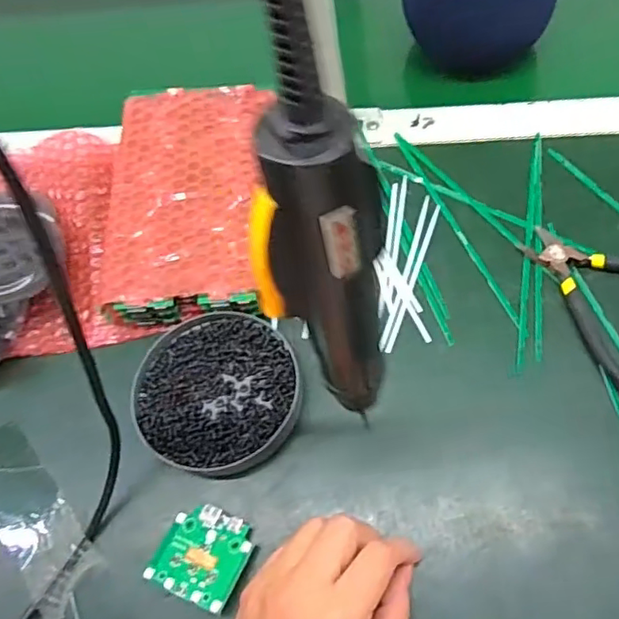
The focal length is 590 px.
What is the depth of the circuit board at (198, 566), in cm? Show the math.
Endpoints: (221, 509), (177, 598)
Actual size: about 6.3 cm
Size in pixels = sqrt((221 - 177)^2 + (598 - 509)^2) = 99 px
Depth = focal length * actual size / size in pixels = 590 * 6.3 / 99 = 37.5 cm
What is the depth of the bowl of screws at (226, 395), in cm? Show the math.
Endpoints: (131, 395), (302, 395)
Actual size: about 12.1 cm
Size in pixels = 302 - 131 = 171 px
Depth = focal length * actual size / size in pixels = 590 * 12.1 / 171 = 41.7 cm
